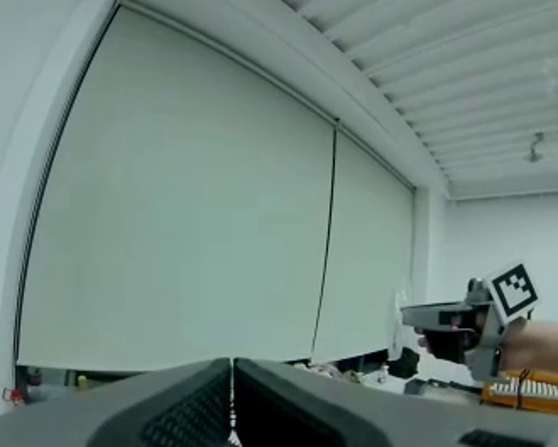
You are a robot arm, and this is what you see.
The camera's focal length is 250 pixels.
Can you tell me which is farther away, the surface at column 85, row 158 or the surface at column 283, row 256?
the surface at column 283, row 256
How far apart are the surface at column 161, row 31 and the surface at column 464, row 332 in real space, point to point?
68.6 inches
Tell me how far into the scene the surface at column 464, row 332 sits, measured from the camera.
12.5 inches
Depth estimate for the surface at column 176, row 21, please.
47.4 inches
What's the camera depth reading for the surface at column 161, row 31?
45.3 inches
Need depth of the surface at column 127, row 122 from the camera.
40.1 inches
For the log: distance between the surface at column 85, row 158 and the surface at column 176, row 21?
39.5 inches
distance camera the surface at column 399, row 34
61.1 inches
